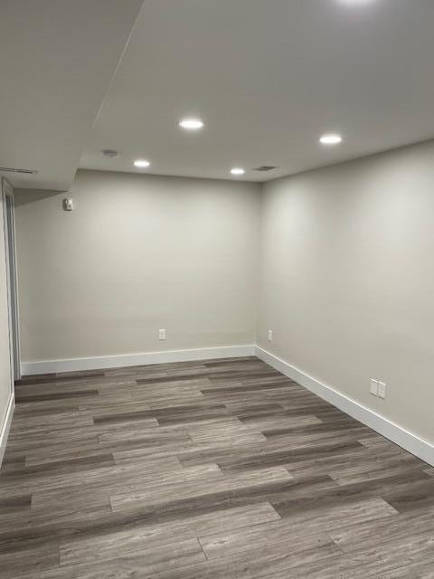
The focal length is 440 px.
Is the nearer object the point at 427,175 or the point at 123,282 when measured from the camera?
the point at 427,175

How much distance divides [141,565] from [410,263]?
2.62 metres

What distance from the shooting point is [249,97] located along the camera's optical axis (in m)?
2.15

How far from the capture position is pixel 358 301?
151 inches

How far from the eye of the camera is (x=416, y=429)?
3258mm

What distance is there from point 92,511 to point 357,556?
4.80ft

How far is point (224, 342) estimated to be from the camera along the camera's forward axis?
570 centimetres

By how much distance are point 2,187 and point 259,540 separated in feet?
10.3

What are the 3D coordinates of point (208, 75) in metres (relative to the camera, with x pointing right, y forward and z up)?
(-0.04, 1.87, 0.91)

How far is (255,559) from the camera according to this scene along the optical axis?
2189mm

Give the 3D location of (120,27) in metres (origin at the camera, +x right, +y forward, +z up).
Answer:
(-0.23, 1.03, 0.61)

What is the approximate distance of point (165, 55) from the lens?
1.68 m

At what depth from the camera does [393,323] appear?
345 centimetres

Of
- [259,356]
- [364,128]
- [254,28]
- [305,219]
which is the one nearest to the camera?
[254,28]

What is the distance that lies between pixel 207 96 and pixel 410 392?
2.55 metres

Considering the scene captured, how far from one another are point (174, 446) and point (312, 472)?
1.04 meters

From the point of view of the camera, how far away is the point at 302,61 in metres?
1.71

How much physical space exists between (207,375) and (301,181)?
2379 millimetres

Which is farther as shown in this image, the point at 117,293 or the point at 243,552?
the point at 117,293

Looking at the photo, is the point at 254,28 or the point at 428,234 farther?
the point at 428,234

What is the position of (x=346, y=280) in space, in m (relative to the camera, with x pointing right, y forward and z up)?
(1.18, 3.99, 0.09)

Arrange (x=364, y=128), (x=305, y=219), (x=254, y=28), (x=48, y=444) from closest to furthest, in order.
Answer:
1. (x=254, y=28)
2. (x=364, y=128)
3. (x=48, y=444)
4. (x=305, y=219)

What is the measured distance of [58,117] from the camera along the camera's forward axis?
6.07 ft
